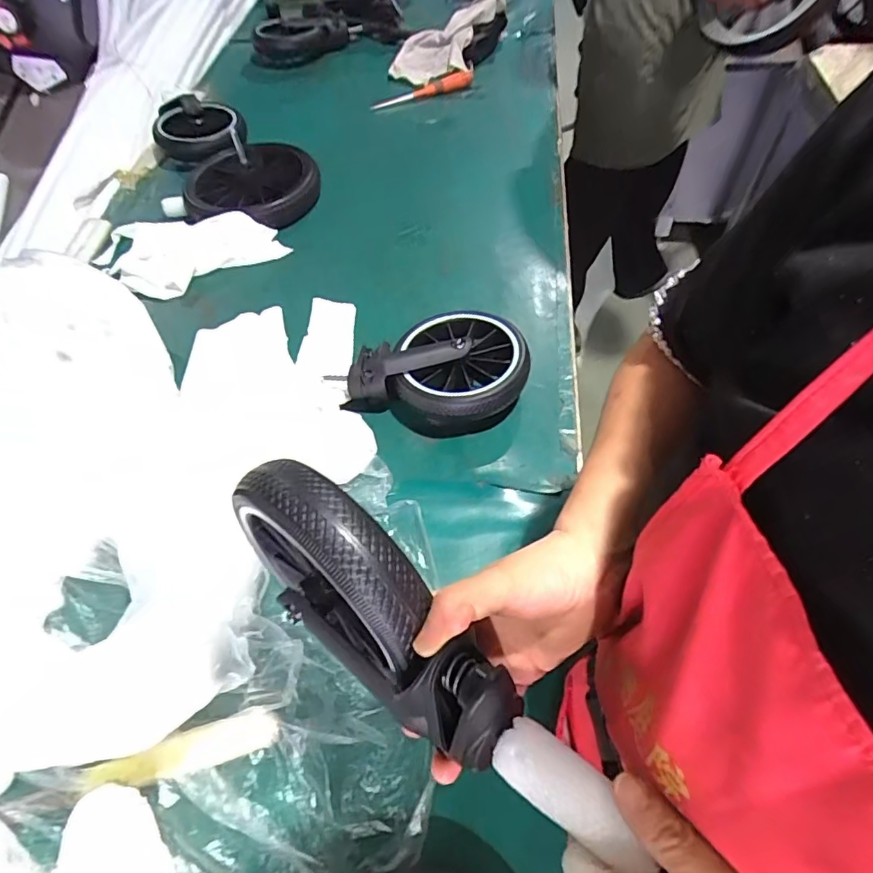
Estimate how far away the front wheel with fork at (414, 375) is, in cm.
65.9
